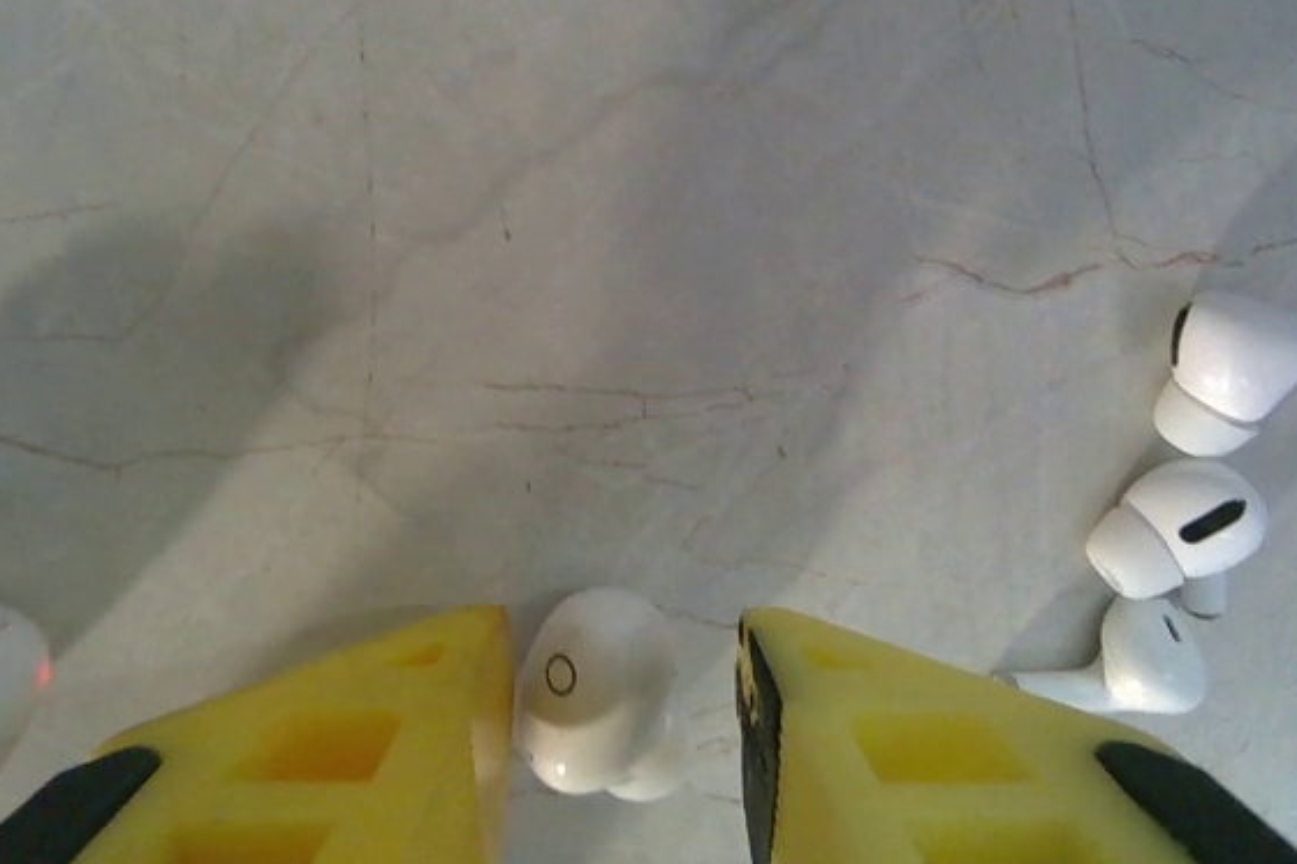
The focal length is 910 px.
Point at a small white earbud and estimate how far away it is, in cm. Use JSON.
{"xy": [601, 726], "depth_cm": 9.2}
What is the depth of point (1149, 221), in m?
0.121
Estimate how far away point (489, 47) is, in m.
0.086
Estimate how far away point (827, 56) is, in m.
0.098
